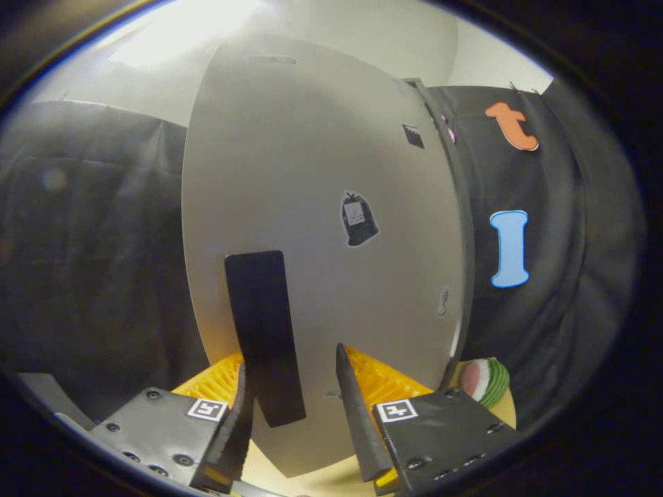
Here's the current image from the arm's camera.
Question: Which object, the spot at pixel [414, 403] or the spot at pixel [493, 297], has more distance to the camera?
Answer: It would be the spot at pixel [493, 297].

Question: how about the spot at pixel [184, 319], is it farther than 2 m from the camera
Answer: no

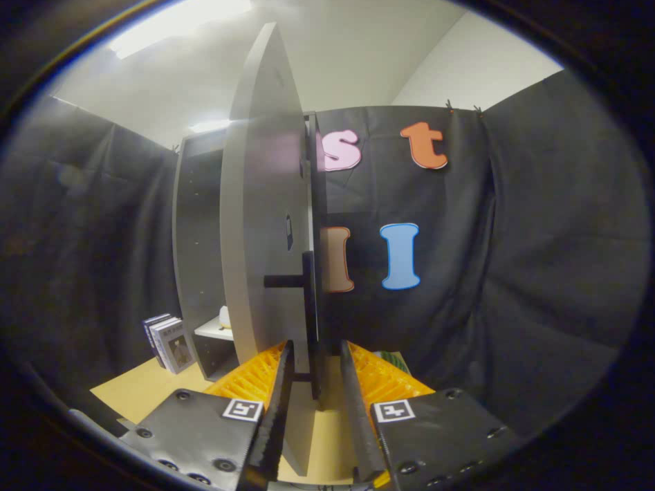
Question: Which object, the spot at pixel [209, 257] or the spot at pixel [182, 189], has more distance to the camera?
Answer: It would be the spot at pixel [209, 257].

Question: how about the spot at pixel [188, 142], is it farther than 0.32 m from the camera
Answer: yes

